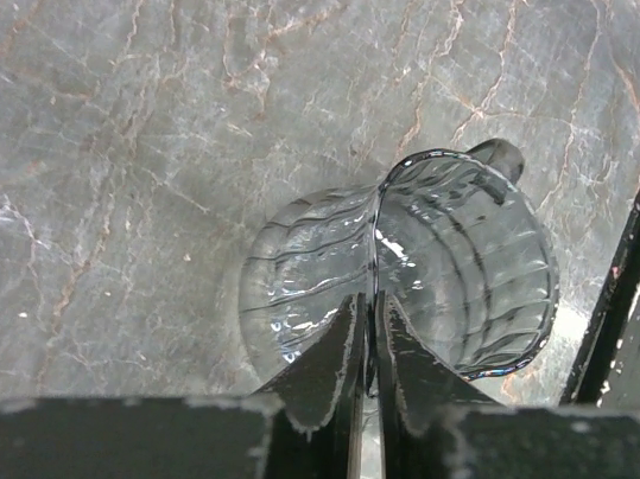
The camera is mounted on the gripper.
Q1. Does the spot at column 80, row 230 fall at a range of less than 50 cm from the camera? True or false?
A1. true

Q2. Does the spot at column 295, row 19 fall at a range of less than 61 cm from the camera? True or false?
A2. true

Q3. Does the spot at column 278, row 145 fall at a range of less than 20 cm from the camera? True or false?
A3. false

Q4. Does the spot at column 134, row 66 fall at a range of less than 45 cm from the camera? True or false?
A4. true

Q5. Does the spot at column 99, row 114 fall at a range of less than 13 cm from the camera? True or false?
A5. false

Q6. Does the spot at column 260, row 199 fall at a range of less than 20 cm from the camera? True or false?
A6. false

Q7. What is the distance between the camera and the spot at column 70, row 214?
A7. 22 cm

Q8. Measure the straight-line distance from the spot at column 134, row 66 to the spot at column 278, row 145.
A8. 7 cm

